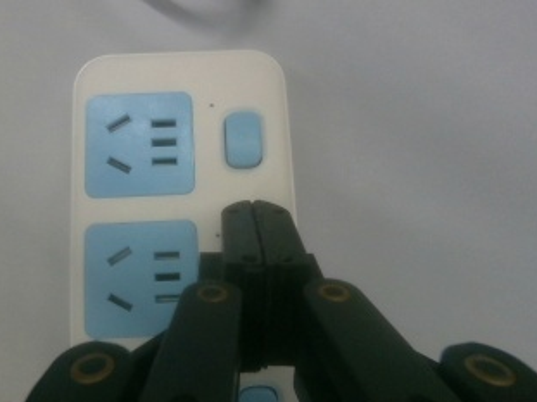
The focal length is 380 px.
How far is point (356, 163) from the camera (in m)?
0.150
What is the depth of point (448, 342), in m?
0.140
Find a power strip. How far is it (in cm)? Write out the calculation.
Pixel: (182, 182)
Edges: (73, 199), (292, 199)
Apparent size = 292 - 73 = 219 px
Actual size ≈ 6.8 cm
Depth = focal length · actual size / apparent size = 380 · 6.8 / 219 = 11.8 cm
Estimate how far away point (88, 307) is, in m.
0.111
